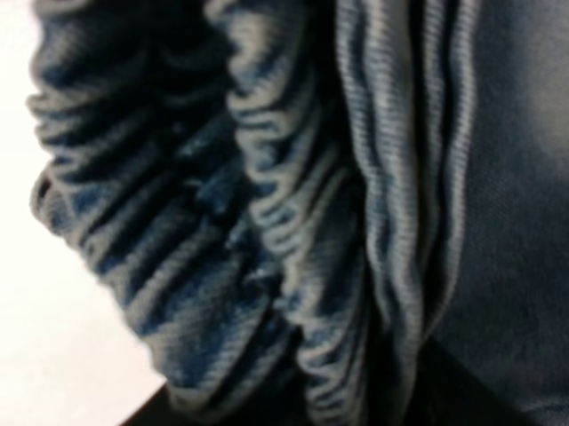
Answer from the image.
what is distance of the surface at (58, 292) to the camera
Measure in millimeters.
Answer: Close to 204 mm.
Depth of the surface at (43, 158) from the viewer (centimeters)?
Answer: 19.2 cm.
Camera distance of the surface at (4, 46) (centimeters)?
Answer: 18.3 cm, roughly.
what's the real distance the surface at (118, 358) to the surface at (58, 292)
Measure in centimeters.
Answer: Close to 3.4 cm.
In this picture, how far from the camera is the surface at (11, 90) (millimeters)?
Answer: 186 mm or so.
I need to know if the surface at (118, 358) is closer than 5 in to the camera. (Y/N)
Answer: N.
